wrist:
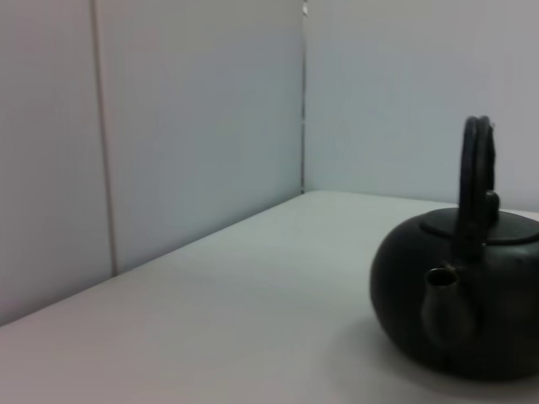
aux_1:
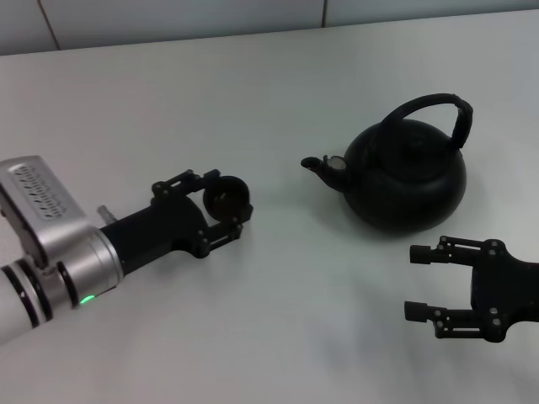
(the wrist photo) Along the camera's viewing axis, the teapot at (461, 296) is 26.8 cm out.
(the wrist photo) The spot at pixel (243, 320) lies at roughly 39.7 cm from the camera.
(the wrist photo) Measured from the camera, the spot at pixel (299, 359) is 34.3 cm away.
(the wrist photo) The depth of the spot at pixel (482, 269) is 28.9 cm.
